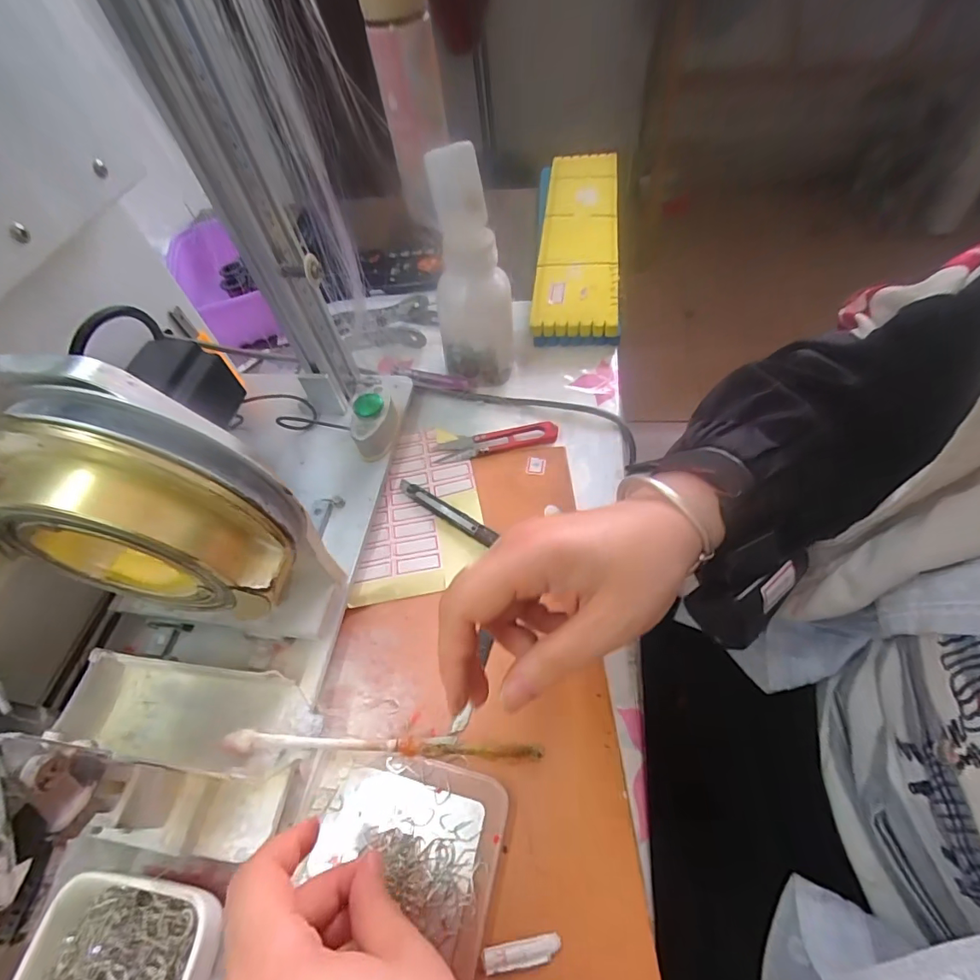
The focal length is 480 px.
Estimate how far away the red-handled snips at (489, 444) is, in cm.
39.3
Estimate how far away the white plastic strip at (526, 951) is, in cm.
22.0
